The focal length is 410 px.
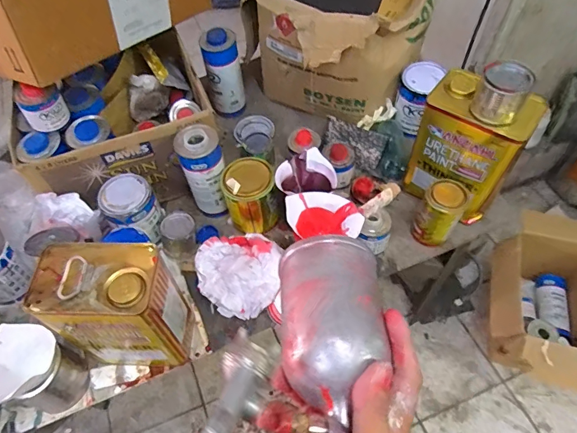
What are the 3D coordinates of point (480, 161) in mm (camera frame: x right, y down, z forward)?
(329, -94, 732)

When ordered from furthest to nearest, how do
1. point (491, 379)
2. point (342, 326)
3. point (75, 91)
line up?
point (491, 379), point (75, 91), point (342, 326)

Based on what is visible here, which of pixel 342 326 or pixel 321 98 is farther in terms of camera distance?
pixel 321 98

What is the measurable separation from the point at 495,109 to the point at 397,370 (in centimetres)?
54.4

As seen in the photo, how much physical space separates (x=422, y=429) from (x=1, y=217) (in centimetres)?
128.2

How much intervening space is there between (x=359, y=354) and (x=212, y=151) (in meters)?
0.573

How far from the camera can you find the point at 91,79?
2.858 feet

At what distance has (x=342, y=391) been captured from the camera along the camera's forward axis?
0.253 metres

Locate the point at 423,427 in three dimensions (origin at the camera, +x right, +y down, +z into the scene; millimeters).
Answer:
(411, 647, 1290)

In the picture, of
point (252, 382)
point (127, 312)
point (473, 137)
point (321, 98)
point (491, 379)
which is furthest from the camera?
point (491, 379)

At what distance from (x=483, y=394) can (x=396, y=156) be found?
3.003 ft

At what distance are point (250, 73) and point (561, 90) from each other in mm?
1182

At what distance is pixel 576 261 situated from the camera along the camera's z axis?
1363 millimetres

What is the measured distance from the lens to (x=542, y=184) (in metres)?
1.743

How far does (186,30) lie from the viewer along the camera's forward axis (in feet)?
3.046

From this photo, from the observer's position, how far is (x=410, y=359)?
272 mm

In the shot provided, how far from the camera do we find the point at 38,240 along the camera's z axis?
68.4 cm

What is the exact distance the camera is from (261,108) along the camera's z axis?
111.4 cm

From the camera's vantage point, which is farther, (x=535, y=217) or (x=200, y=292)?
(x=535, y=217)

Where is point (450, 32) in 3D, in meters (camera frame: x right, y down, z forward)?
(0.705, -0.805, 1.854)

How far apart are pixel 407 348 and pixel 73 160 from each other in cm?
69.1

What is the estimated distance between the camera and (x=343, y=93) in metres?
0.957

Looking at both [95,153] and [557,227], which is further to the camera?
[557,227]
